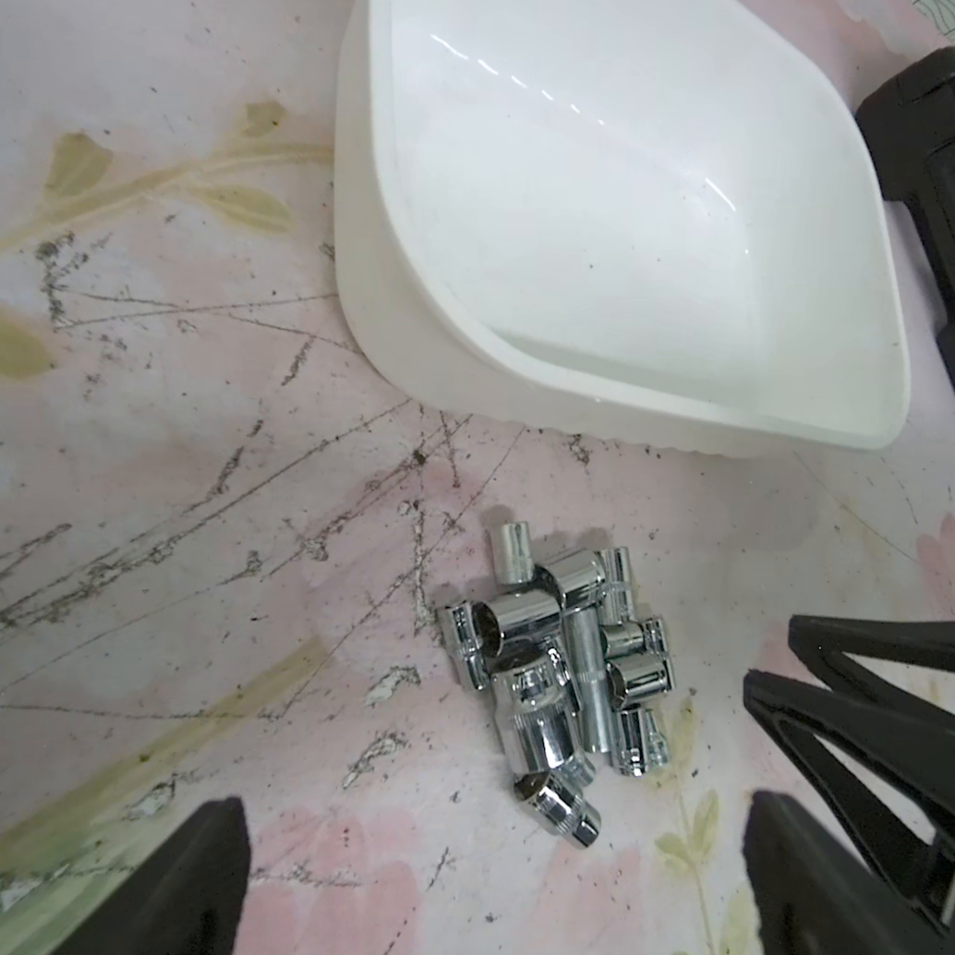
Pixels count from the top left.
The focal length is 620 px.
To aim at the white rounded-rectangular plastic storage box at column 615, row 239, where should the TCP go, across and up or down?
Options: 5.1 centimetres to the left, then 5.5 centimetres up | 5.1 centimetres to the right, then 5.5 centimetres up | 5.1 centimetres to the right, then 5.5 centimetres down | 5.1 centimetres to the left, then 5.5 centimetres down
5.1 centimetres to the right, then 5.5 centimetres up
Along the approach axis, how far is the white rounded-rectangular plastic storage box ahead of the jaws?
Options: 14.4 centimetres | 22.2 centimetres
22.2 centimetres
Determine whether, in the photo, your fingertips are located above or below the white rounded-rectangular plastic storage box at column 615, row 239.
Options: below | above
below
